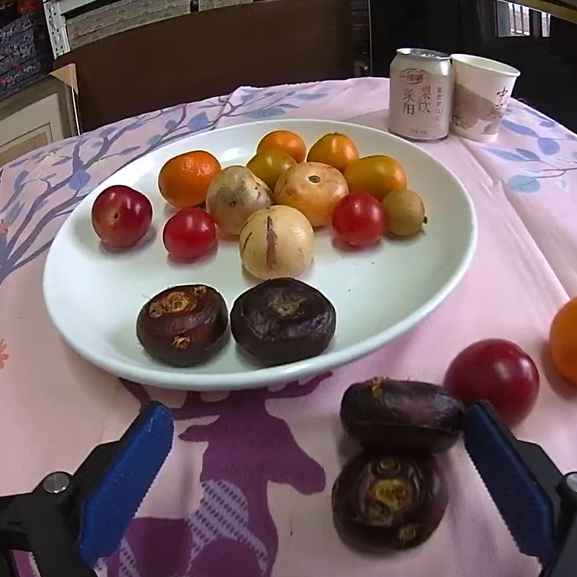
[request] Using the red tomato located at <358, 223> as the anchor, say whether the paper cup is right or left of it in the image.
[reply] right
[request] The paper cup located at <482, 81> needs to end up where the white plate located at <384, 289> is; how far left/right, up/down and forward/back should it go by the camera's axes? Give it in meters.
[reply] left: 0.125, down: 0.207, back: 0.101
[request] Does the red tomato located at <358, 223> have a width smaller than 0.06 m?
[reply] yes
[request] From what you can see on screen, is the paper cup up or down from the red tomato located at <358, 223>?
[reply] up
